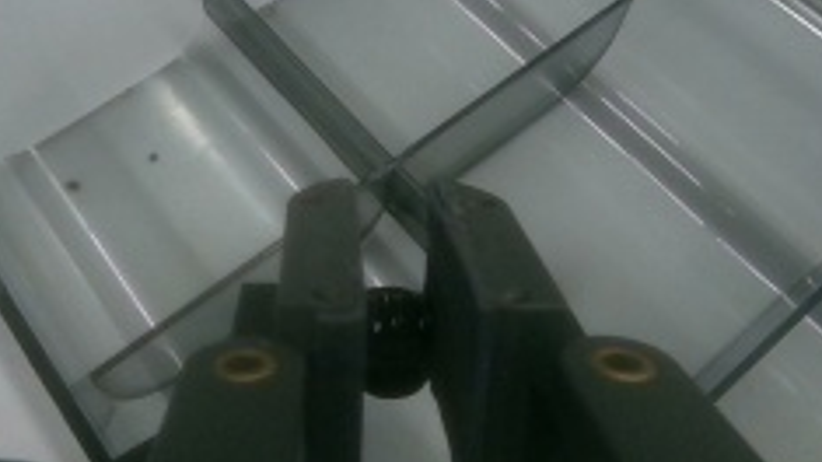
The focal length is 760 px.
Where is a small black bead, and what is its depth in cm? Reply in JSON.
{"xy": [393, 337], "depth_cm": 9.0}
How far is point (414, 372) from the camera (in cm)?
9.0
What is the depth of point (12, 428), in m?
0.14
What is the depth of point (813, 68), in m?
0.17
